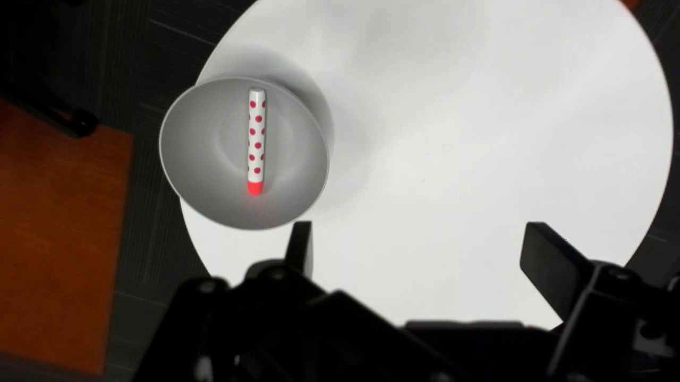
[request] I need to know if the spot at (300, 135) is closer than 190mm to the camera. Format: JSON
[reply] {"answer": false}
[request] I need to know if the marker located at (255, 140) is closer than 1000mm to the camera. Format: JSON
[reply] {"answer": true}
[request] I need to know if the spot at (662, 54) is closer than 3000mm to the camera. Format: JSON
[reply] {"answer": true}
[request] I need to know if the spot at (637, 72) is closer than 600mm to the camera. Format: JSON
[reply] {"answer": true}
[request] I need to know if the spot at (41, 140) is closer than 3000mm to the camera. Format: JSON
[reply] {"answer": true}
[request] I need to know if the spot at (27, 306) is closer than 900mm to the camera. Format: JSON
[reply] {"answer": false}
